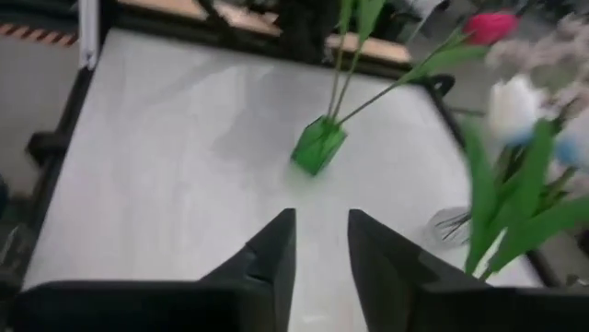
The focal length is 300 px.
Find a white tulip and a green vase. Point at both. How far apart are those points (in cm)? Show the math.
White tulip: at (513, 113), depth: about 19.5 cm
Green vase: at (322, 138), depth: about 44.5 cm
Offset across the image: about 10.5 cm
Depth offset = 44.5 - 19.5 = 25.0 cm
Distance = sqrt(offset across the image^2 + depth offset^2) = sqrt(10.5^2 + 25.0^2) = 27.1 cm
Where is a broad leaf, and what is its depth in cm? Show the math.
Position in the image: (525, 238)
Opposite edges: (531, 218), (544, 241)
Size in pixels = sqrt((544 - 531)^2 + (241 - 218)^2) = 26 px
Physical size: about 1.8 cm
Distance from the camera = focal length * physical size / size in pixels = 300 * 1.8 / 26 = 20.8 cm
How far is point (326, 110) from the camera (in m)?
0.592
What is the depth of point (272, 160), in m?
0.473
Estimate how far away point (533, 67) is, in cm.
35.6
